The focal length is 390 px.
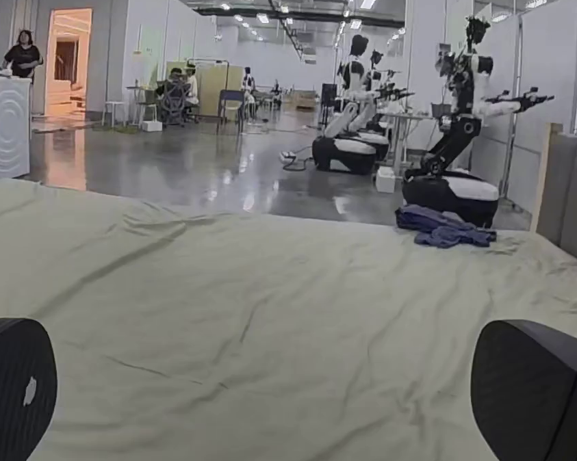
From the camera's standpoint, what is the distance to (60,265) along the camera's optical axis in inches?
28.22

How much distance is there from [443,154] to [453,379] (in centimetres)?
244.1

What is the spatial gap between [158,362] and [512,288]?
0.750 metres

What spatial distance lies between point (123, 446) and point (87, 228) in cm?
69.7

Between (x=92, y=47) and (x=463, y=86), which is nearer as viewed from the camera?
(x=463, y=86)

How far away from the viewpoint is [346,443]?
41.9 cm

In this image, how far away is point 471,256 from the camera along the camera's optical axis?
100.6 centimetres

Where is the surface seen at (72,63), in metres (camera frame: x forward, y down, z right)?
(6.510, -3.213, -4.388)

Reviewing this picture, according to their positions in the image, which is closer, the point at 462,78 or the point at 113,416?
the point at 113,416

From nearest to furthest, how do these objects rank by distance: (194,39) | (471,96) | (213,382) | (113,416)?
(113,416)
(213,382)
(471,96)
(194,39)

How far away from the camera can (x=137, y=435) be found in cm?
38.7

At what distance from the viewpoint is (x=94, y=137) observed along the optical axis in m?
5.349

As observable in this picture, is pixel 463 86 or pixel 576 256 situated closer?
pixel 576 256

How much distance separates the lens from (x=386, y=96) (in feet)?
13.123

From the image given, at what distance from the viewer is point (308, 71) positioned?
738.7 cm

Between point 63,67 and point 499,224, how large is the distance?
25.863 ft

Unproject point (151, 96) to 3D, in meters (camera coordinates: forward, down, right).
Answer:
(6.647, -2.437, -2.567)

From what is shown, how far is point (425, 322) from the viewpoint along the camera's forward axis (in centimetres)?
68.4

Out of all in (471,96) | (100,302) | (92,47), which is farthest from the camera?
(92,47)

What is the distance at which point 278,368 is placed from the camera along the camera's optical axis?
54.3 cm

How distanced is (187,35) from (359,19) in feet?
12.144

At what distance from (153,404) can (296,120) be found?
23.589 feet

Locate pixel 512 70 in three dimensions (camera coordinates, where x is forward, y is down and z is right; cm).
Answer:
(308.1, -138.7, 215.4)
